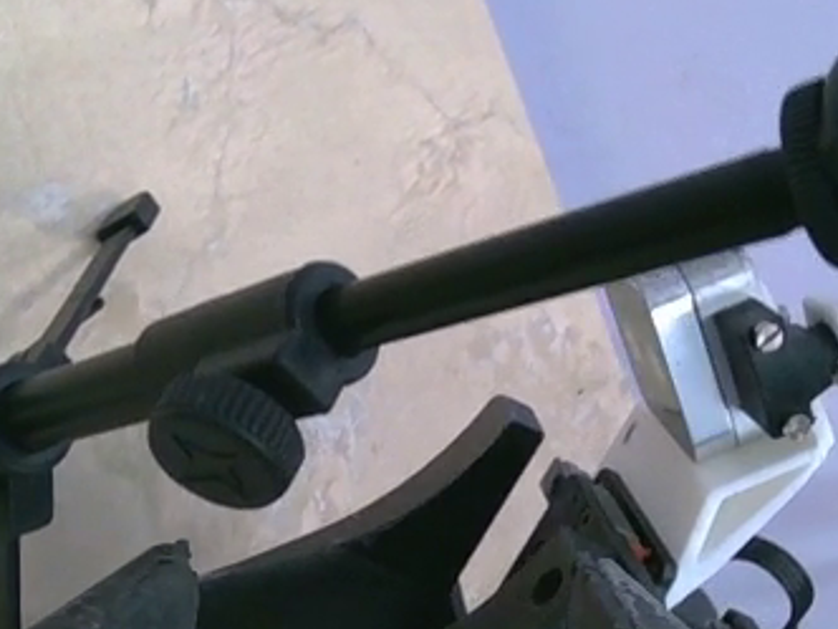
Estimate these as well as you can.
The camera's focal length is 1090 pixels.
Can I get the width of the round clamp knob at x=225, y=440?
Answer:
It measures about 2.3 cm.
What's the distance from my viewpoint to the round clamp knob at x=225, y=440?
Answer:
It's roughly 16.4 cm from the lens.
